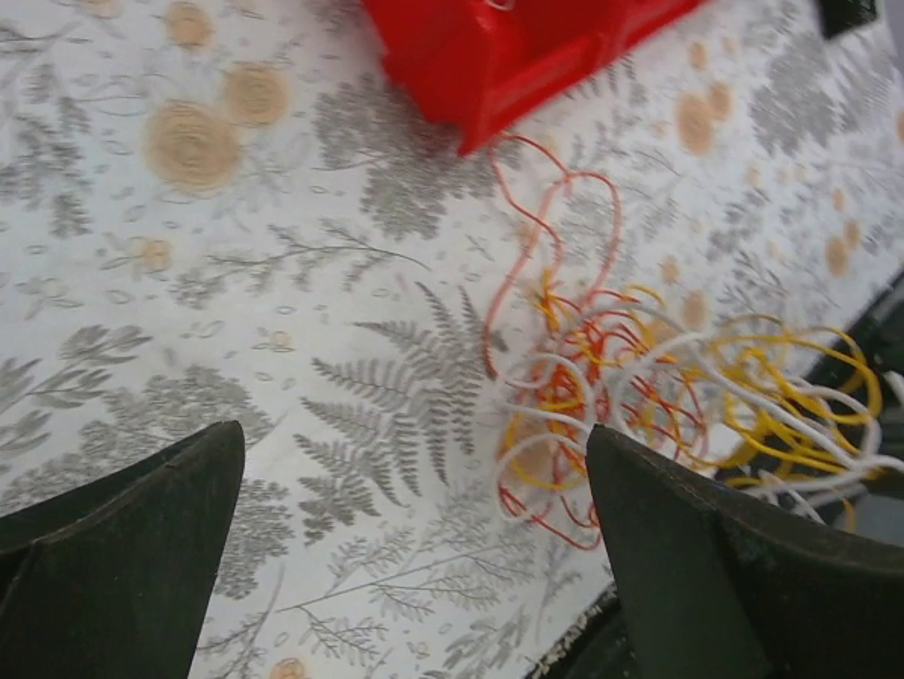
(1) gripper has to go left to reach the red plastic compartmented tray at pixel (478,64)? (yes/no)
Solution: No.
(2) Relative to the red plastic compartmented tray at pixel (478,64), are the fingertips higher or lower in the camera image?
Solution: Lower.
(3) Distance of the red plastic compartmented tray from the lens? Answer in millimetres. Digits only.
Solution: 264
